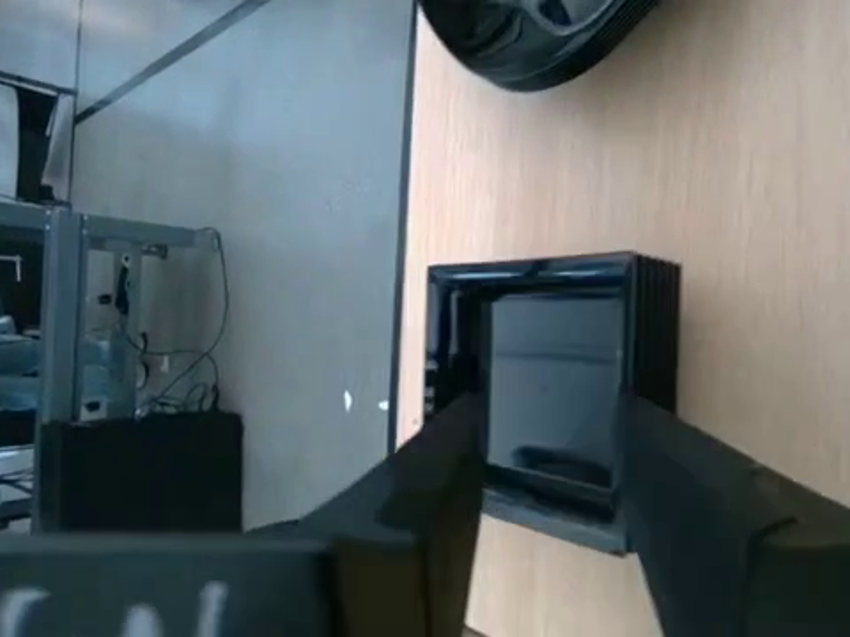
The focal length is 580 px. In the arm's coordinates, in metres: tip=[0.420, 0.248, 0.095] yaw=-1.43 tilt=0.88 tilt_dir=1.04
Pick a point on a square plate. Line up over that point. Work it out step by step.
Square plate: at (553, 393)
Going straight down, the gripper lands at: (603, 423)
Offset right in the image ≈ -0.012 m
Offset up in the image ≈ 0.007 m
Image right, in the arm's axes = (cos(yaw), sin(yaw)) = (cos(-1.43), sin(-1.43)) = (0.140, -0.990)
Image up, in the arm's axes = (-sin(yaw), cos(yaw)) = (0.990, 0.140)
Move = offset right × image right + offset up × image up = -0.012 × (0.140, -0.990) + 0.007 × (0.990, 0.140) = (0.005, 0.013) m
New position = tip + move = (0.420, 0.248) + (0.005, 0.013) = (0.425, 0.261) m
Distance to move = √(0.005² + 0.013²) = 0.014 m
Lined up to begin with (within 0.02 m)? 0.014 < 0.02, so yes
